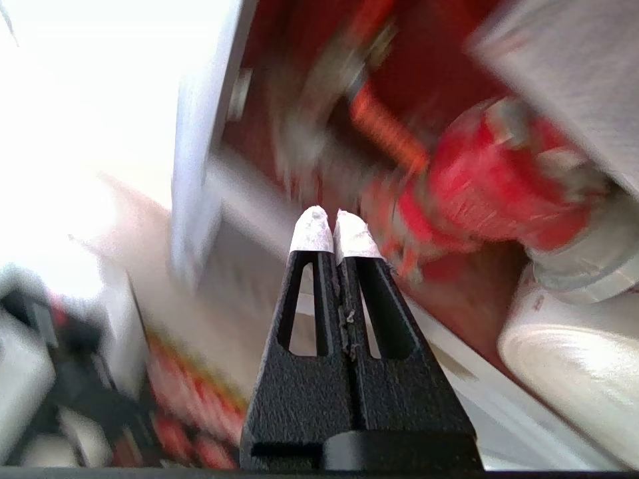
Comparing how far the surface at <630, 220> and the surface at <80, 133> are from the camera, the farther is the surface at <80, 133>.
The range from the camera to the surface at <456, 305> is 47.2 cm.
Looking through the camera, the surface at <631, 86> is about 22.3 cm away.
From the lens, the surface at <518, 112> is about 29.3 cm away.
